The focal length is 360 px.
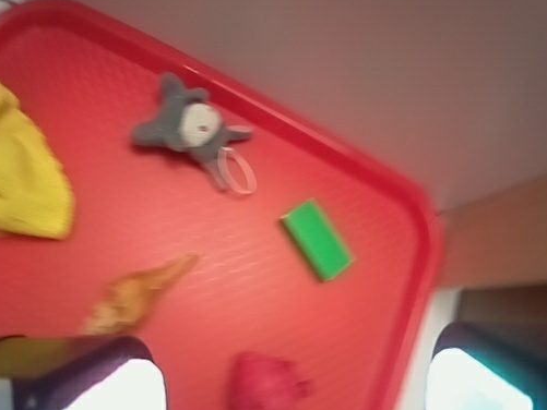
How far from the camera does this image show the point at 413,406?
0.297 m

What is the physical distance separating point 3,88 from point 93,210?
0.110 meters

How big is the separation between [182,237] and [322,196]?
12.7cm

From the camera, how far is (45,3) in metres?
0.289

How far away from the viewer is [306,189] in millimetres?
323

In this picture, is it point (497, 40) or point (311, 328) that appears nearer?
point (497, 40)

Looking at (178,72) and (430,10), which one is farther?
(178,72)

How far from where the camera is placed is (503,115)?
250mm

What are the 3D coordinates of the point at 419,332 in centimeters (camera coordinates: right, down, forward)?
(12.4, 10.7, 29.2)

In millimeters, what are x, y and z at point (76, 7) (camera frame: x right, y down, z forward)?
(-161, -163, 292)

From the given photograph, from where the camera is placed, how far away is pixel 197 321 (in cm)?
26.6

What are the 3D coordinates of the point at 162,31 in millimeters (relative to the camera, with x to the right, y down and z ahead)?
(-90, -142, 296)

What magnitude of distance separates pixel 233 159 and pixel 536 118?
0.231m

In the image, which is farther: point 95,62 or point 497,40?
point 95,62

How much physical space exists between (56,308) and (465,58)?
32.5 cm

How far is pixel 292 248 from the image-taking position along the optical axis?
0.304 metres

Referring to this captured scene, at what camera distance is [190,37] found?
294 millimetres

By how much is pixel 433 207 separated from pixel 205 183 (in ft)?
0.698

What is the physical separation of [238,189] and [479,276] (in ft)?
0.677

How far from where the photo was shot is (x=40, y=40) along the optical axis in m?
0.293

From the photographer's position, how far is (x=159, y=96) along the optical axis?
1.012 ft
